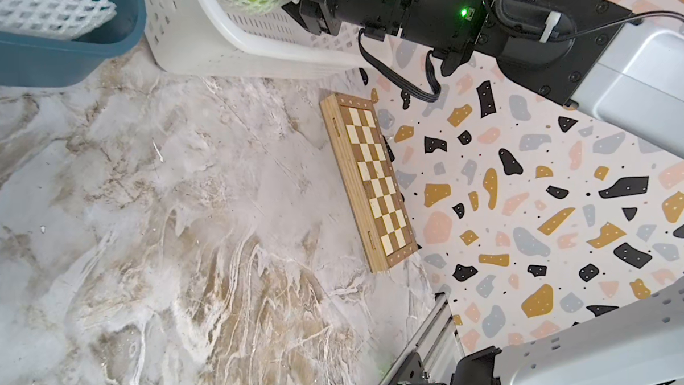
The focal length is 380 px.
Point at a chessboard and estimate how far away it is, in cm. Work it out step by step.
Position in the image: (362, 153)
Edge pixels: (344, 95), (396, 263)
Size in the image = √((396 − 344)² + (263 − 95)²) = 176 px
Real size ≈ 23.4 cm
Distance = focal length × real size ÷ size in the image = 380 × 23.4 ÷ 176 = 50.5 cm
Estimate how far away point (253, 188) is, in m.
0.393
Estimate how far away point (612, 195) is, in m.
0.584
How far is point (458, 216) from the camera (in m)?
0.705
